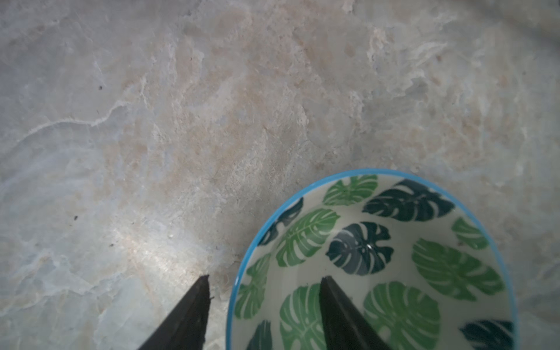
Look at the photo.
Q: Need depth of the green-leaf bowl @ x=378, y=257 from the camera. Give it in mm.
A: around 122 mm
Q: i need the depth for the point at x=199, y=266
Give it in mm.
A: around 127 mm
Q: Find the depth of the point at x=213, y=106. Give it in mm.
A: around 135 mm
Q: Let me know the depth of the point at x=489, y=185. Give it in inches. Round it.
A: around 6 in
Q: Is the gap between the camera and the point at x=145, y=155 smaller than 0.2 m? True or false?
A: true
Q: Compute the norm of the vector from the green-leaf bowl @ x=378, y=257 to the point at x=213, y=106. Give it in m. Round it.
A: around 0.14 m
